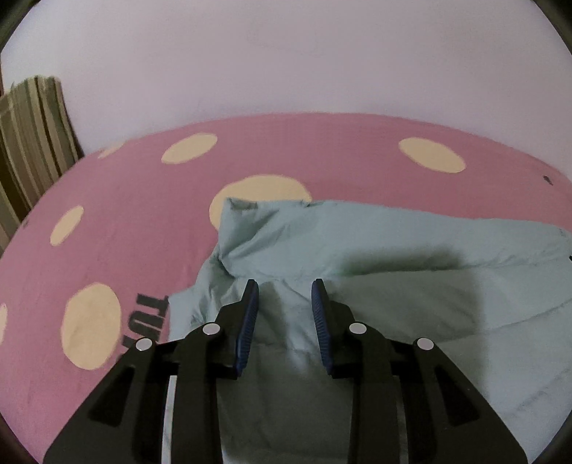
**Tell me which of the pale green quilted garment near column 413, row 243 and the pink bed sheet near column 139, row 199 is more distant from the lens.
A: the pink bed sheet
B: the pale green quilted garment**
A

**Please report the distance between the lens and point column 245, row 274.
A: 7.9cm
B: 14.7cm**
B

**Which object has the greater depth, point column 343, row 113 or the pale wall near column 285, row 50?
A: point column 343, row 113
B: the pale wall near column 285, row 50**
A

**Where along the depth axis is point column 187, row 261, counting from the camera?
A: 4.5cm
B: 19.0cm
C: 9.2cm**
B

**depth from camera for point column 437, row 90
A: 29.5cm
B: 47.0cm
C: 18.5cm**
A

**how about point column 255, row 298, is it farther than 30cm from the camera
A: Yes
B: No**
B

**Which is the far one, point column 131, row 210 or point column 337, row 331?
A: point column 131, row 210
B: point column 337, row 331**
A

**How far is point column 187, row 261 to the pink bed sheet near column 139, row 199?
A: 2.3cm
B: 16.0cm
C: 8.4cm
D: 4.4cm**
B

